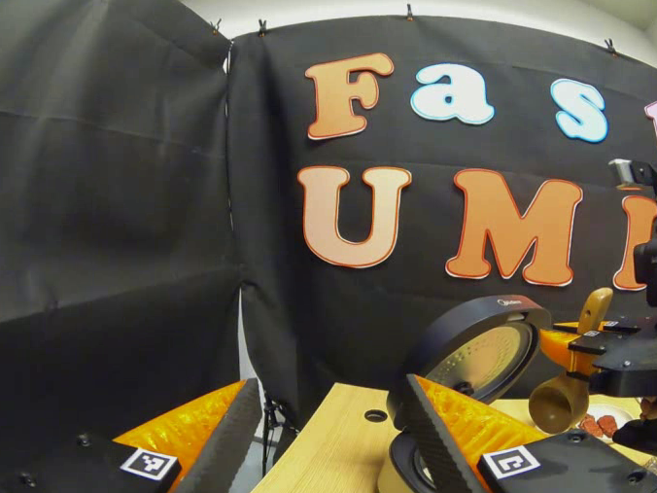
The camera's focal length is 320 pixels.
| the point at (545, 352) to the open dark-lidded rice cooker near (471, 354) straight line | 0.11 meters. |
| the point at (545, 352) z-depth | 0.24 meters. |
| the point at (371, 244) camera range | 0.82 meters. |
